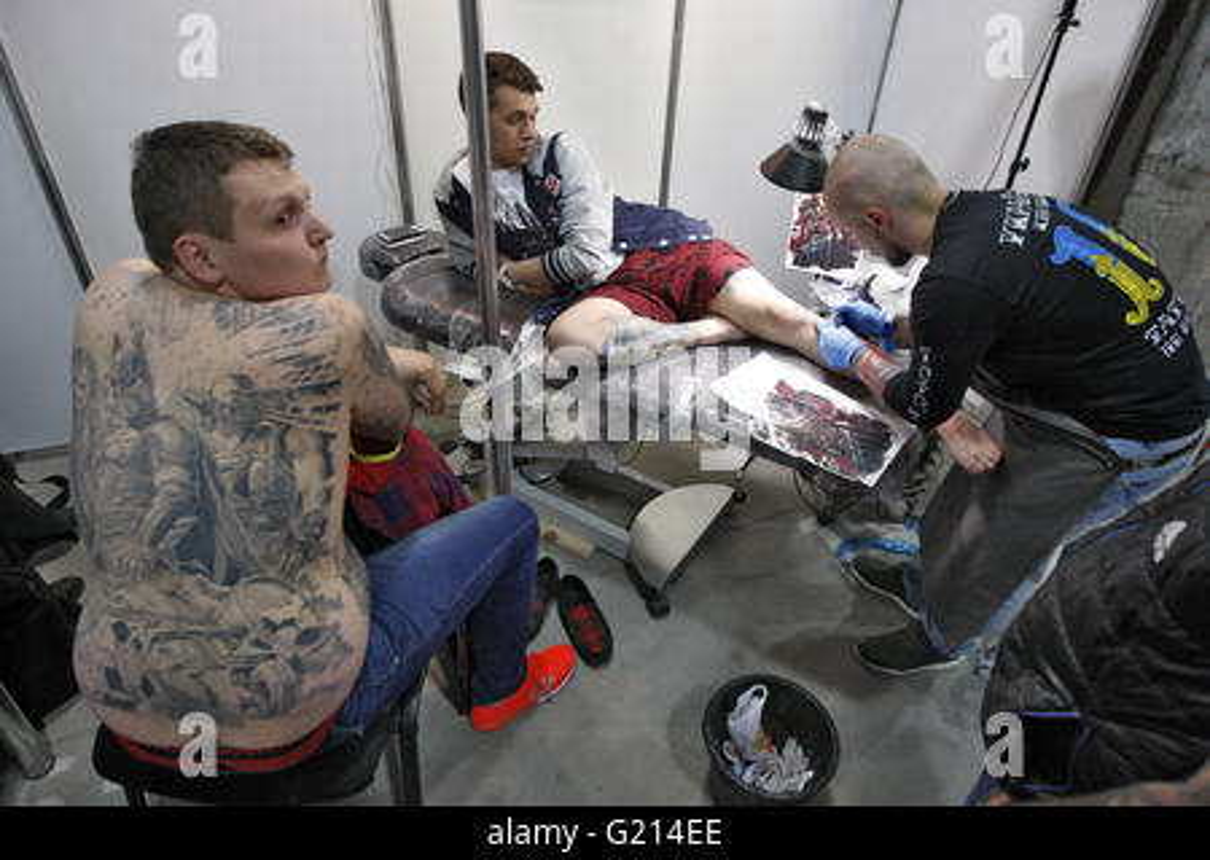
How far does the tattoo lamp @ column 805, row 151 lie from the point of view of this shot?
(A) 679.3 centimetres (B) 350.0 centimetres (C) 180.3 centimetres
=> (C) 180.3 centimetres
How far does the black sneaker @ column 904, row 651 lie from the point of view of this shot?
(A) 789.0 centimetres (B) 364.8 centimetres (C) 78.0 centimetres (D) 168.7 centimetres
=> (D) 168.7 centimetres
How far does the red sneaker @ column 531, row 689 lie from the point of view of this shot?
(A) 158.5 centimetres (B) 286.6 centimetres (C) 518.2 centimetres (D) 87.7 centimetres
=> (A) 158.5 centimetres
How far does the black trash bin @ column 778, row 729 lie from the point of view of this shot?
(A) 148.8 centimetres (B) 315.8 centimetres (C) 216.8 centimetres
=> (A) 148.8 centimetres
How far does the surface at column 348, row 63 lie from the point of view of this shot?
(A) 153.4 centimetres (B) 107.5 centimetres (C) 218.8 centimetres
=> (C) 218.8 centimetres
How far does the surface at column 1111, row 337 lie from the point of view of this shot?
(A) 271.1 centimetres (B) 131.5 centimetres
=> (B) 131.5 centimetres
